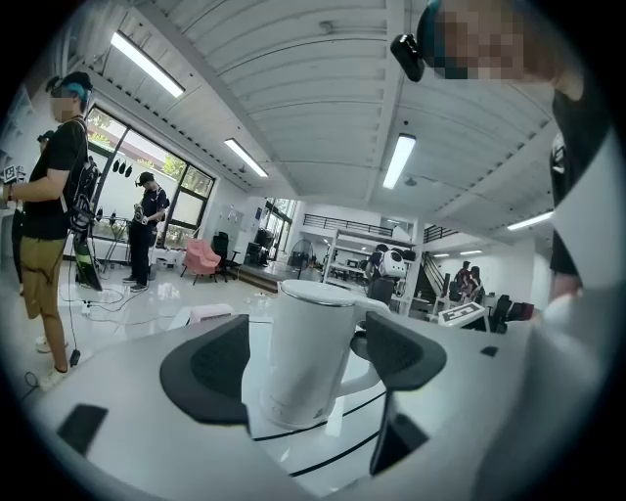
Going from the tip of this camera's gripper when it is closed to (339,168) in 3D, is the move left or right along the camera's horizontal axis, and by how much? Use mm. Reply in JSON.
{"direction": "right", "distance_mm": 548}

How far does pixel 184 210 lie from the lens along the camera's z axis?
116.96 inches

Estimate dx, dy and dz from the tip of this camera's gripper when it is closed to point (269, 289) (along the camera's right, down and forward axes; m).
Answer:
(-1.021, 0.982, 3.292)

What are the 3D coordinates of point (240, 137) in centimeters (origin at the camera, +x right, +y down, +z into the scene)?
(-130.9, -199.9, 218.7)

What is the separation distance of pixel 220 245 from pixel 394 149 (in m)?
3.95

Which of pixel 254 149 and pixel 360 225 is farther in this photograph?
pixel 360 225

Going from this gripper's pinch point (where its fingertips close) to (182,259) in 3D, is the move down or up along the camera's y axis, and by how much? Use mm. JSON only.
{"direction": "down", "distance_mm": 251}

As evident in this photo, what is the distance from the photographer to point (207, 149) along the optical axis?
101.93 inches

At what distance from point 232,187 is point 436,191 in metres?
5.19

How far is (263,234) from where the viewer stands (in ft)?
16.75

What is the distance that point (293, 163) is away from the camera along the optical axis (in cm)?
283.9

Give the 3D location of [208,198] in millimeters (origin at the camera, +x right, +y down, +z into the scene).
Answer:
(-2847, -1337, 3506)

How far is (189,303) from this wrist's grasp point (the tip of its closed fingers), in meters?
2.50

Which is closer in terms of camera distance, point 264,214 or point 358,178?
point 358,178

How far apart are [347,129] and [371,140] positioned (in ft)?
1.22

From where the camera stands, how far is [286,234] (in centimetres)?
542.3

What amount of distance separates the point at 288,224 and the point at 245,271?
2401 mm

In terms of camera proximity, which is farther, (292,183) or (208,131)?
(292,183)

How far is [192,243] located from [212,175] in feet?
6.61

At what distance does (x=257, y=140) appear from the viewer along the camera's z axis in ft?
6.73

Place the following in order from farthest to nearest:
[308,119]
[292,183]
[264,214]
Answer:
[264,214]
[292,183]
[308,119]

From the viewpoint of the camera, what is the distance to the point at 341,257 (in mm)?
3606

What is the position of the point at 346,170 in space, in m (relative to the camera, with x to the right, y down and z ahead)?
(0.691, -1.486, 2.672)

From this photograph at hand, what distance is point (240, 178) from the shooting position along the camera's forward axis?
4.02 metres

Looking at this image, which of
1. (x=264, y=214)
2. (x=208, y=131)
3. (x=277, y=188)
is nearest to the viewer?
(x=208, y=131)

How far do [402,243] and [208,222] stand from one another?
4853 millimetres

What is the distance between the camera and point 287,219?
17.329 feet
